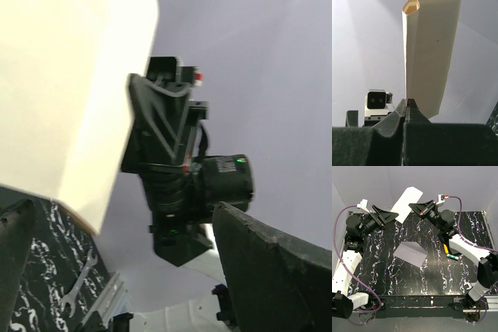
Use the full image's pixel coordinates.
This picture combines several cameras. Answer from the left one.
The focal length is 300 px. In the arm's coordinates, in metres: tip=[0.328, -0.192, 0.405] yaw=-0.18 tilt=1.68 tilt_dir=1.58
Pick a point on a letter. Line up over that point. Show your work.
Letter: at (40, 104)
Going straight down, the gripper lands at: (80, 221)
Gap right in the image ≈ -0.056 m
Gap up in the image ≈ 0.023 m
Image right, in the arm's axes = (cos(yaw), sin(yaw)) = (cos(-0.18), sin(-0.18)) = (0.984, -0.179)
Image up, in the arm's axes = (-sin(yaw), cos(yaw)) = (0.179, 0.984)
Move = gap right × image right + gap up × image up = -0.056 × (0.984, -0.179) + 0.023 × (0.179, 0.984) = (-0.051, 0.033) m
Target = tip + move = (0.328, -0.192) + (-0.051, 0.033) = (0.277, -0.159) m
Distance to move = √((-0.051)² + 0.033²) = 0.061 m
Lined up before moving (within 0.02 m)? 0.061 ≥ 0.02, so no
